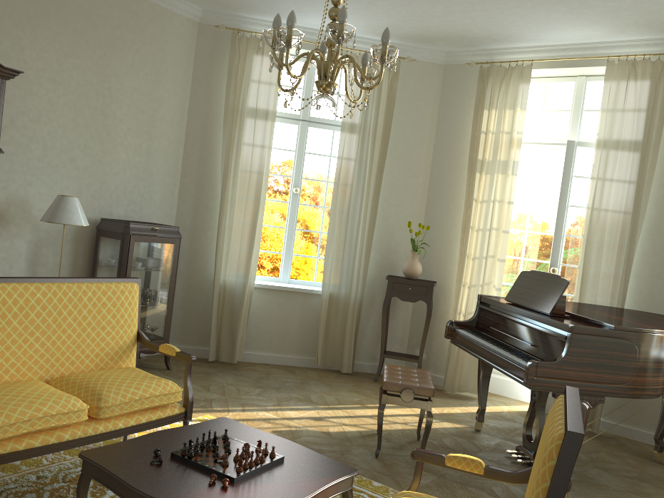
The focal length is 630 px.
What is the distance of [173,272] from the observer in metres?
5.99

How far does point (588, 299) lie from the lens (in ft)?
19.1

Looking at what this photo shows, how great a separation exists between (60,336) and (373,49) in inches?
92.1

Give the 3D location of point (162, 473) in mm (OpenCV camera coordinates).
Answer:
(-696, 920, 2584)

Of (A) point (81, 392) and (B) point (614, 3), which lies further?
(B) point (614, 3)

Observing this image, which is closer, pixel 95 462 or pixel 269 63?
pixel 95 462

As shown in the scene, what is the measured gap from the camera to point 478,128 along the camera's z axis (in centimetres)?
658

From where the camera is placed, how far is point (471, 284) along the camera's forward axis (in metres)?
6.50

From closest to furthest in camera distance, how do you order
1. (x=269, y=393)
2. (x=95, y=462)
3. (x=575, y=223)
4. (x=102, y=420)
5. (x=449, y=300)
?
(x=95, y=462) < (x=102, y=420) < (x=269, y=393) < (x=575, y=223) < (x=449, y=300)

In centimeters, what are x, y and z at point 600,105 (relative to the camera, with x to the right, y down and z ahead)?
(248, -133, 588)

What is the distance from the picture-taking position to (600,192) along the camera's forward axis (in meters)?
5.80

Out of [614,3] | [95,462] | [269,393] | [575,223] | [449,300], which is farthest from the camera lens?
[449,300]

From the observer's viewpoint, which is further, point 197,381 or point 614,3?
point 197,381

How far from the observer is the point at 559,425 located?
1.99 meters

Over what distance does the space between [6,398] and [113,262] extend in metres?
2.72

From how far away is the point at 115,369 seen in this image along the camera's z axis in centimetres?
372

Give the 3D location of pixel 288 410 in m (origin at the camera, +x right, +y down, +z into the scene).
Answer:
(-0.36, 1.35, 5.29)

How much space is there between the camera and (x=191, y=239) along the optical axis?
6.66 metres

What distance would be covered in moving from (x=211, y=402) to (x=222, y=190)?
2248 millimetres

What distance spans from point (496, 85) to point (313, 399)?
3.61 meters

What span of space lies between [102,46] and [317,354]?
3678 millimetres

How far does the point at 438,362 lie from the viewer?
690 centimetres

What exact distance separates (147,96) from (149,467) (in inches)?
173
